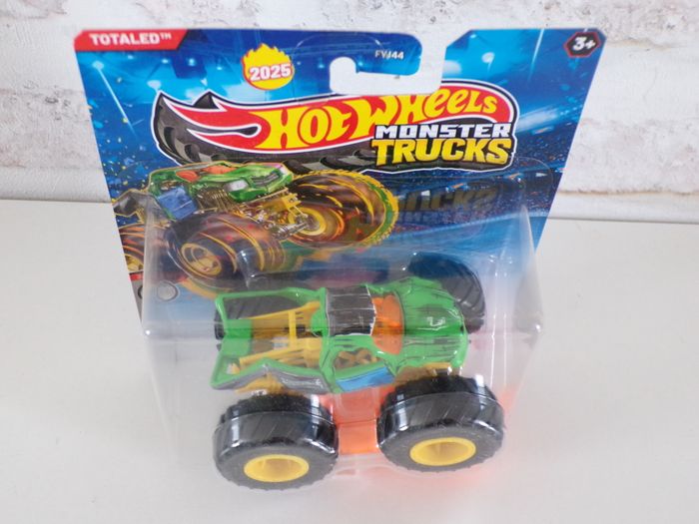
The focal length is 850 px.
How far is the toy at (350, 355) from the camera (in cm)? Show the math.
Endpoints: (215, 427), (504, 427)
Real size ≈ 9.3 cm
Size in the image = 504 - 215 = 289 px
Distance from the camera = focal length · real size / size in the image = 850 · 9.3 / 289 = 27.4 cm
